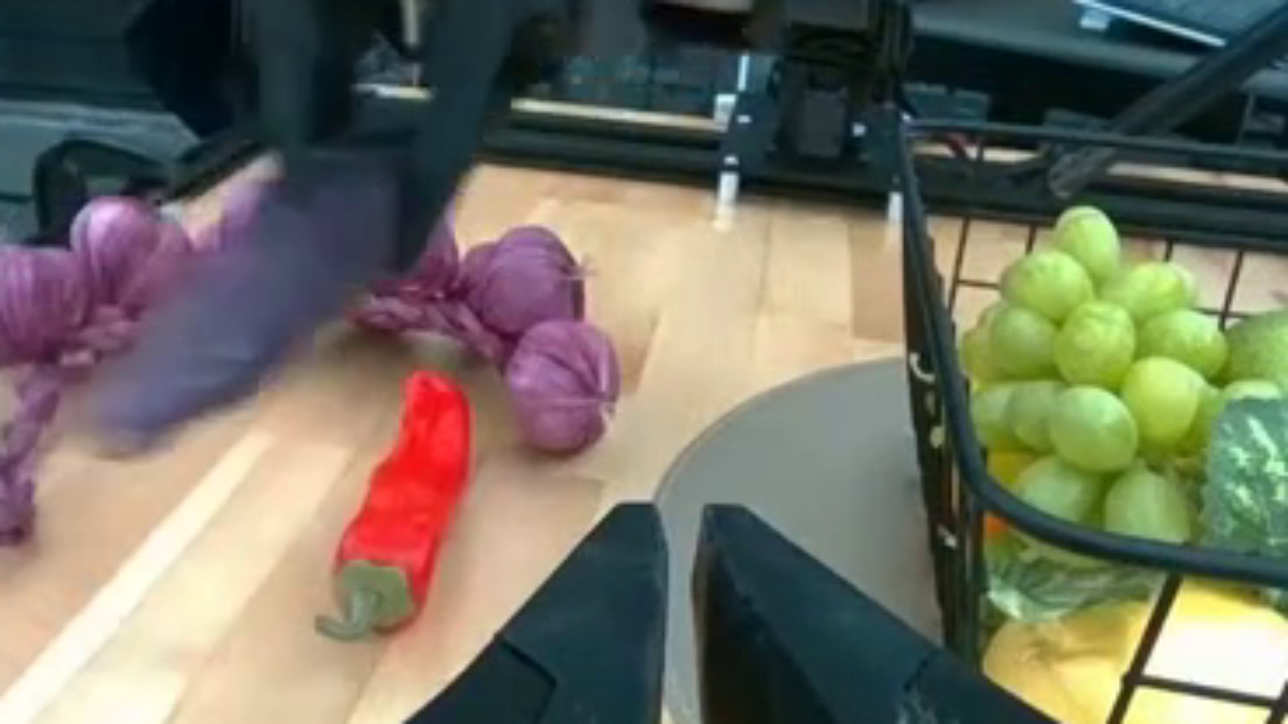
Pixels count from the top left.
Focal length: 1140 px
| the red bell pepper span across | 2.9 centimeters |
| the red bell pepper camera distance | 36.5 centimeters |
